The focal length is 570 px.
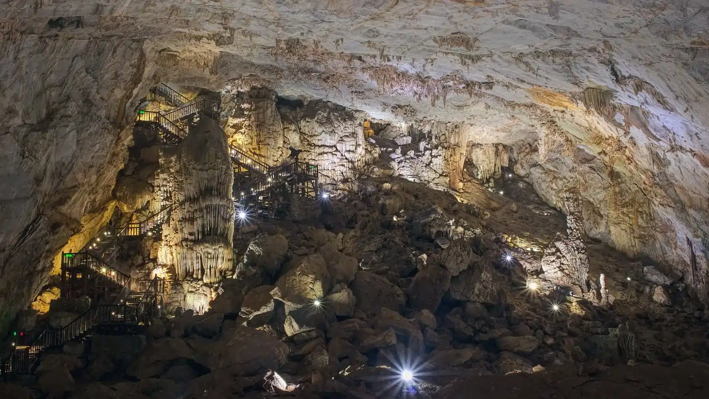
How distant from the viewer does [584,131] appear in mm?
19609

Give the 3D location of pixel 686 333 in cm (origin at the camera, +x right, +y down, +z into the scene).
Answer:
(1077, 435, 1852)

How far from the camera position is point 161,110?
24.0m

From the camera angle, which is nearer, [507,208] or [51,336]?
[51,336]

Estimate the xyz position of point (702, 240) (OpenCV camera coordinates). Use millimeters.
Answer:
(11527, 1369, 18875)

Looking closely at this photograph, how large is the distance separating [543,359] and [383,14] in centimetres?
960

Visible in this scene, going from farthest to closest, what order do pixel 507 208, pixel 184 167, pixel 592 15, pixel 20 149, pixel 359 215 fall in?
pixel 507 208
pixel 359 215
pixel 184 167
pixel 20 149
pixel 592 15

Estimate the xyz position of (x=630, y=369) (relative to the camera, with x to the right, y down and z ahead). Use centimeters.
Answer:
(295, 182, 609)

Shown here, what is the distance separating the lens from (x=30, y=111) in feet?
43.3

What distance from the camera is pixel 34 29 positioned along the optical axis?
12367 mm

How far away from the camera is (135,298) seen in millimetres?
15359

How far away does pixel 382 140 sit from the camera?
2678cm

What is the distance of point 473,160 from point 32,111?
20672 millimetres

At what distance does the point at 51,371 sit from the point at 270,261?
19.8 feet

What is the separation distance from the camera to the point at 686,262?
70.3 feet

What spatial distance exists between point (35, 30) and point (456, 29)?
921cm

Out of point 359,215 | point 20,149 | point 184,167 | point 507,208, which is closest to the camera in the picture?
point 20,149

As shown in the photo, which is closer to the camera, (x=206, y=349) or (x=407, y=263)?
(x=206, y=349)

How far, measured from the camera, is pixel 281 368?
1261 centimetres

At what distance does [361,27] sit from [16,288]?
1136cm

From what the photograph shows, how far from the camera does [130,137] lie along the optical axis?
19.6 meters

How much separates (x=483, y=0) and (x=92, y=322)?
1215cm

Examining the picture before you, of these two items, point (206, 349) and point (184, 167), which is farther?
point (184, 167)
